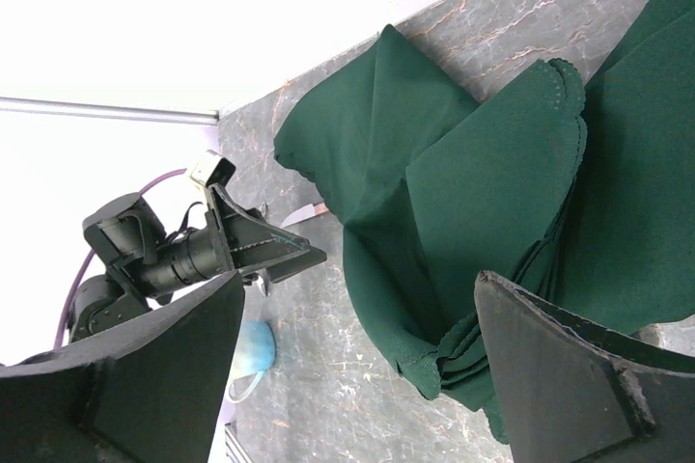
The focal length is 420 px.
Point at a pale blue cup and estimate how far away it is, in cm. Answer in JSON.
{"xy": [255, 352], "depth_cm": 67.7}
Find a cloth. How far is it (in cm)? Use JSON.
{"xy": [630, 236], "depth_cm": 20.0}
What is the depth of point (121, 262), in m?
0.440
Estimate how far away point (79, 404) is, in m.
0.063
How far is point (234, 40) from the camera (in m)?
0.517
